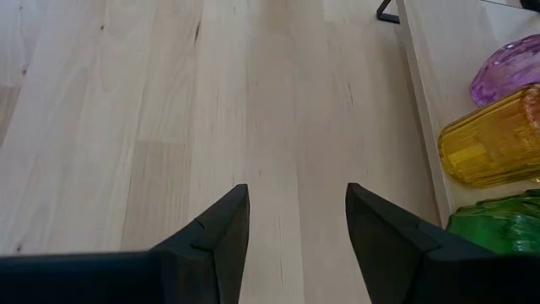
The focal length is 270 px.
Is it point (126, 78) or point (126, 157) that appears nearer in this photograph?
point (126, 157)

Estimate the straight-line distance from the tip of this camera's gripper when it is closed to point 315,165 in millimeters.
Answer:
152

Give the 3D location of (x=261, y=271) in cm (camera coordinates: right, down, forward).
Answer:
(-0.8, 9.5, 21.7)

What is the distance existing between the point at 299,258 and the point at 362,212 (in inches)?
6.08

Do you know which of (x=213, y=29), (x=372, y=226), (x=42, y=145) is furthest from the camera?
(x=213, y=29)

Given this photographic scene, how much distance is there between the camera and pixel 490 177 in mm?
208

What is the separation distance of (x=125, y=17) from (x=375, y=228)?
0.995ft

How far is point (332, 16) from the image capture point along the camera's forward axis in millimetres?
331

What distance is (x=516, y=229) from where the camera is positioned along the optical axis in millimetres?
170

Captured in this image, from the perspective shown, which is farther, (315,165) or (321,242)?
(315,165)

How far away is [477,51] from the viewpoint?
294 millimetres

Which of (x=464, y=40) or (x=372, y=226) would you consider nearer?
(x=372, y=226)

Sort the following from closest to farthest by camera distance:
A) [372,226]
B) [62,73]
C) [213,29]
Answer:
[372,226] → [62,73] → [213,29]

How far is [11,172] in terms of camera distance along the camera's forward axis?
0.670 ft

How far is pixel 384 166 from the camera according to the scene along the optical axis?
0.896 ft

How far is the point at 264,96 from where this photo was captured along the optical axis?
0.27m

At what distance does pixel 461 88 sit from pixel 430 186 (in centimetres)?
10.2

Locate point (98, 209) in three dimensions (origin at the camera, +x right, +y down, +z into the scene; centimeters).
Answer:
(-13.2, 4.4, 20.8)

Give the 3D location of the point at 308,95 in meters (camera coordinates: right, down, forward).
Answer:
(0.039, -0.058, 0.283)

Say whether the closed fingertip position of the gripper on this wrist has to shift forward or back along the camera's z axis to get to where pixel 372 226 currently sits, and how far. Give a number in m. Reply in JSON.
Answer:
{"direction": "back", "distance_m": 0.027}

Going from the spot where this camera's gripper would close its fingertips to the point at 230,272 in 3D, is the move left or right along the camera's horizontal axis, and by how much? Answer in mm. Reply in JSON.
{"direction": "left", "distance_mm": 21}

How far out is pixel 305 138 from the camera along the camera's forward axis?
0.870 feet

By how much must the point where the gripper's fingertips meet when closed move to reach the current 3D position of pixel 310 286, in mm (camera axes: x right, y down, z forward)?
(22, 90, 111)

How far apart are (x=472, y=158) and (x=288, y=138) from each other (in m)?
0.15

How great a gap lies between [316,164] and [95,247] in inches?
7.53

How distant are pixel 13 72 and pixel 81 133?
8.1 centimetres

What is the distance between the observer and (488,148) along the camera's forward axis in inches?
7.79
